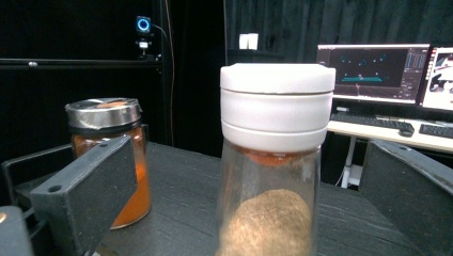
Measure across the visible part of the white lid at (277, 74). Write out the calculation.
Actual size ≈ 1.2 cm
Endpoints: (277, 64), (277, 93)
Apparent size = 93 − 64 = 29 px
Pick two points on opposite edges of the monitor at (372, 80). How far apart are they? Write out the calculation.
Actual size ≈ 33.2 cm
Endpoints: (372, 45), (372, 101)
Apparent size = 101 − 45 = 56 px
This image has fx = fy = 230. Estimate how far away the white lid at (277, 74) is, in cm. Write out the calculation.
Depth = focal length × actual size ÷ apparent size = 230 × 1.2 ÷ 29 = 9.5 cm
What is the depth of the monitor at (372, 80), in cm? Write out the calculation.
Depth = focal length × actual size ÷ apparent size = 230 × 33.2 ÷ 56 = 136.4 cm
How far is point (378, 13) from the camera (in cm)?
148.0
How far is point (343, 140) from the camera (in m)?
1.547
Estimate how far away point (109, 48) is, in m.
1.041
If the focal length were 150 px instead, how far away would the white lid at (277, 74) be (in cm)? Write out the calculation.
Depth = focal length × actual size ÷ apparent size = 150 × 1.2 ÷ 29 = 6.2 cm
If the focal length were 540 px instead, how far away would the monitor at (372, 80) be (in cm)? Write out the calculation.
Depth = focal length × actual size ÷ apparent size = 540 × 33.2 ÷ 56 = 320.1 cm
